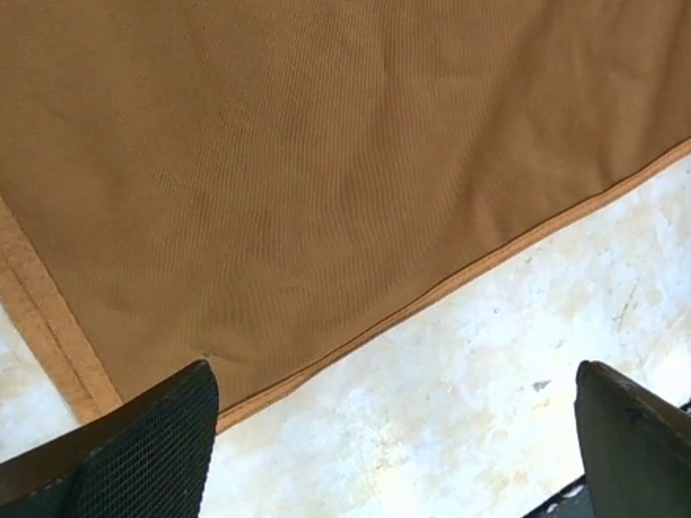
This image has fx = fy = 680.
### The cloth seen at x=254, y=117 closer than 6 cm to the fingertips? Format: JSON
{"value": false}

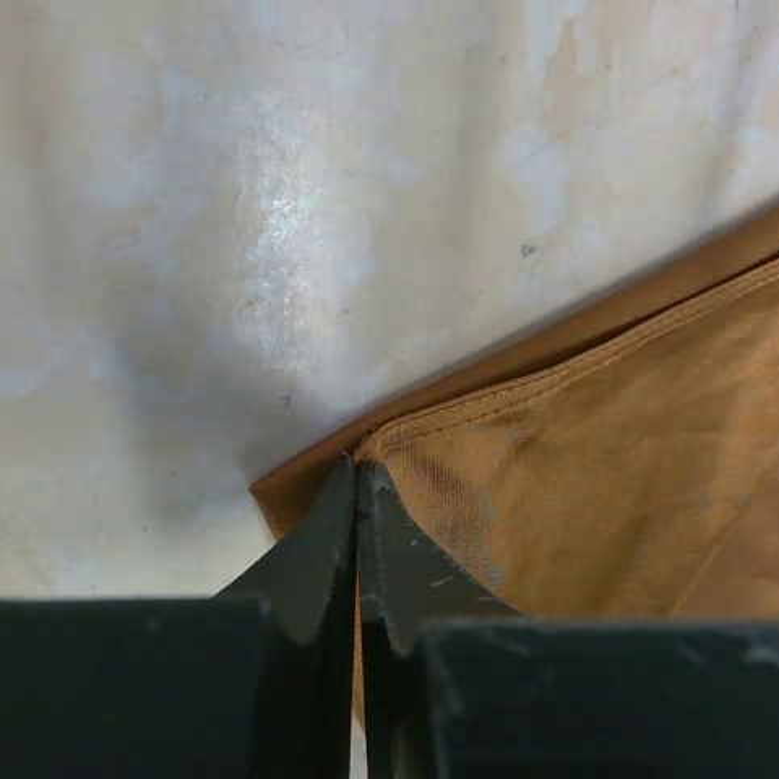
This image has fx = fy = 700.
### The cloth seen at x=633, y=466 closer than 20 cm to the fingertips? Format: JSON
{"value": true}

